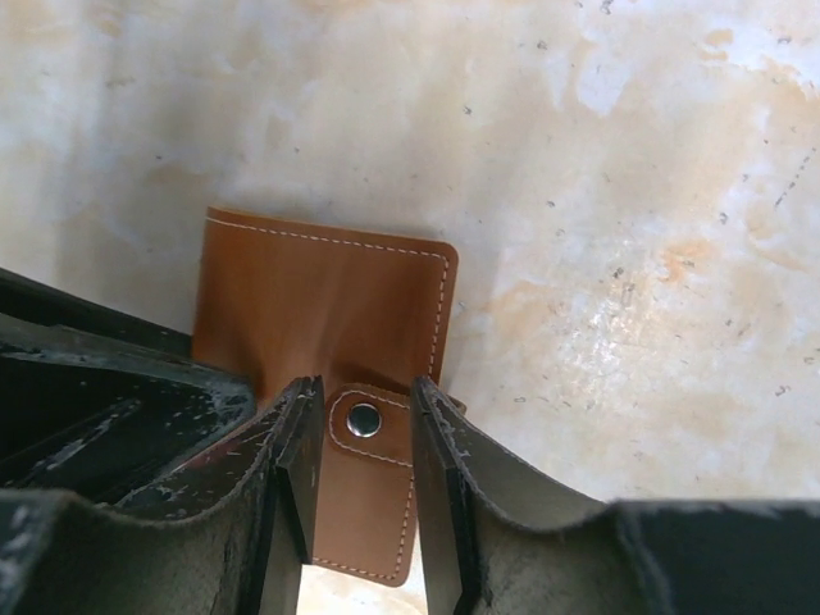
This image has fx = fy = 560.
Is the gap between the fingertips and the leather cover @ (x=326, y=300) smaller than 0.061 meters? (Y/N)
Y
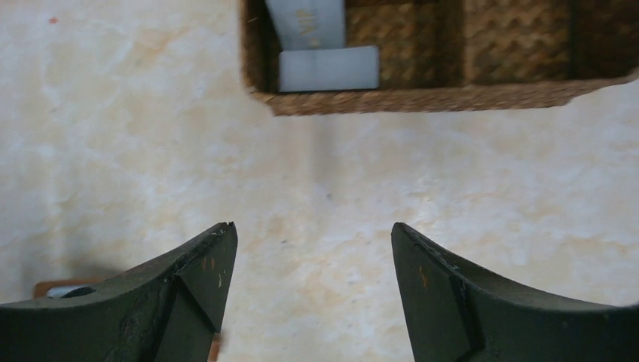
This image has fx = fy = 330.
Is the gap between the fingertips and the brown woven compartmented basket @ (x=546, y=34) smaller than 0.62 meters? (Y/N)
Y
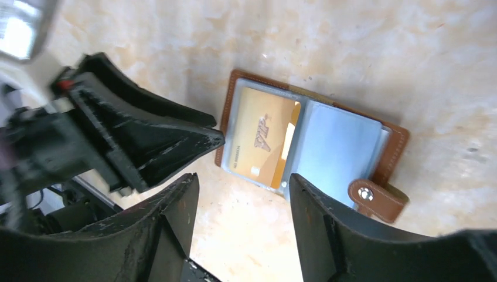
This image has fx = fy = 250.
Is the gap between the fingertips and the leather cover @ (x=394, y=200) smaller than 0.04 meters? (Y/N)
N
